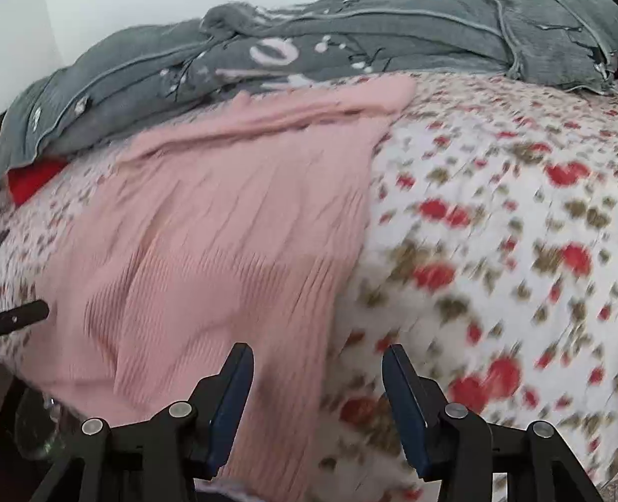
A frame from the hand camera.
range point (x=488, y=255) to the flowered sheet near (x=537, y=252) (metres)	0.029
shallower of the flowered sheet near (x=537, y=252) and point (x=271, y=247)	flowered sheet near (x=537, y=252)
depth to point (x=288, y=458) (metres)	0.109
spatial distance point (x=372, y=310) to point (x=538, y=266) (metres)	0.089
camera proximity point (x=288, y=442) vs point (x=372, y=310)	point (x=288, y=442)
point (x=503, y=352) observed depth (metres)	0.116
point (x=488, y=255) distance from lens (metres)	0.134
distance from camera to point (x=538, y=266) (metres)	0.123
